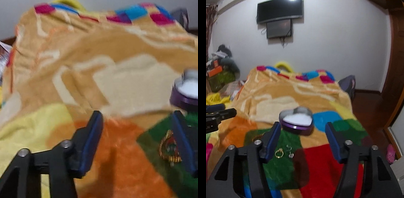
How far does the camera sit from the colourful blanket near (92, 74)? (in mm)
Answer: 322 mm
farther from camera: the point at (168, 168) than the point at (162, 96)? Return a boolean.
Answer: false
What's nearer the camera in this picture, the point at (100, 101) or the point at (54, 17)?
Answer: the point at (100, 101)
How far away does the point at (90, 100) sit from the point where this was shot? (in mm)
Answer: 274 mm
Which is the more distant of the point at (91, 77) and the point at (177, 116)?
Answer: the point at (91, 77)
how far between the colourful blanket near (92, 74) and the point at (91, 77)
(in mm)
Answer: 15 mm
